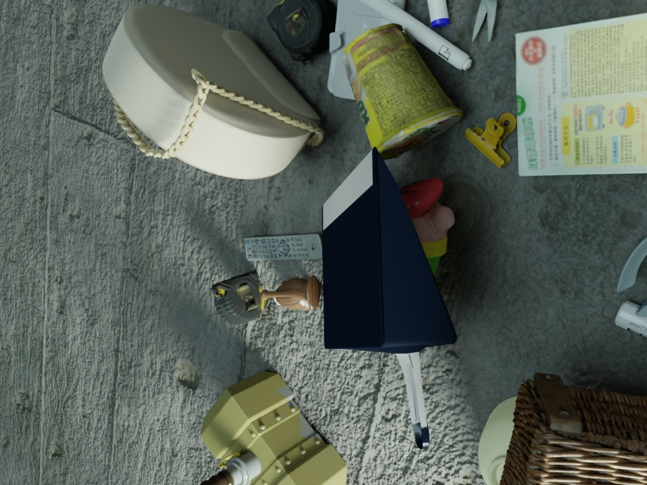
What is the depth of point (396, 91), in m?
0.56
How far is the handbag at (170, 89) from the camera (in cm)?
66.6
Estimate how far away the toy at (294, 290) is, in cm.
75.8
